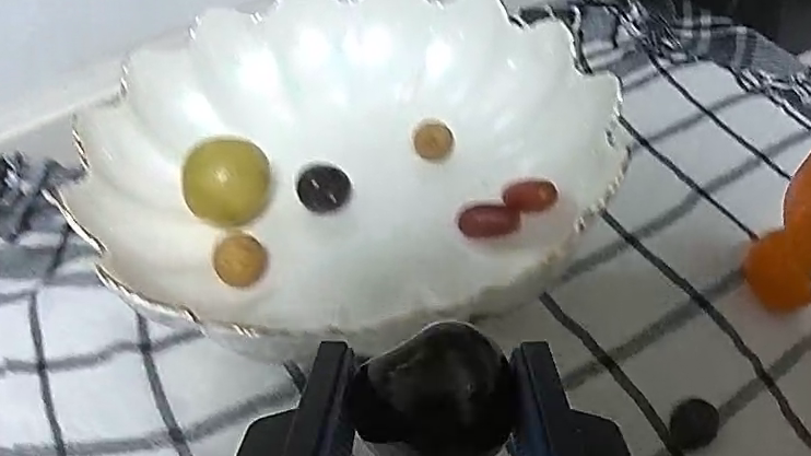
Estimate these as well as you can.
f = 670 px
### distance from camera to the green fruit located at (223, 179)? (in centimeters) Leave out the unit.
32.3

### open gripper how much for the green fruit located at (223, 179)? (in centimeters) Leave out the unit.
4.6

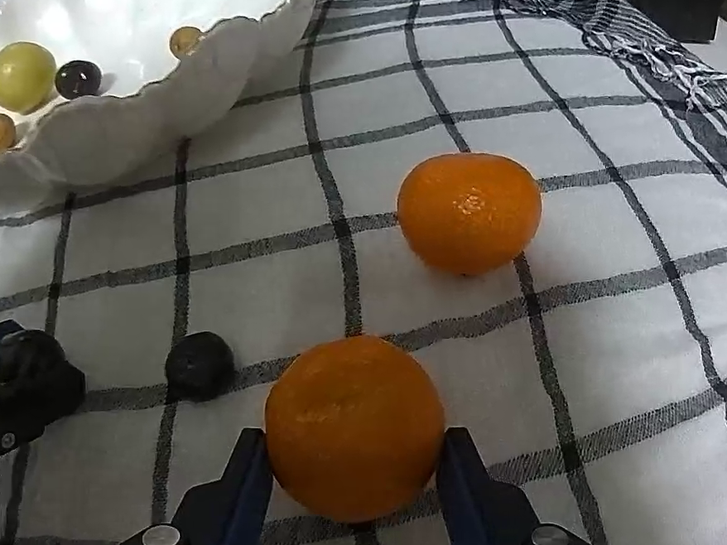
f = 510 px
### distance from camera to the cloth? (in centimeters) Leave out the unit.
14.3

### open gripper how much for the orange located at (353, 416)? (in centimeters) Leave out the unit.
4.1

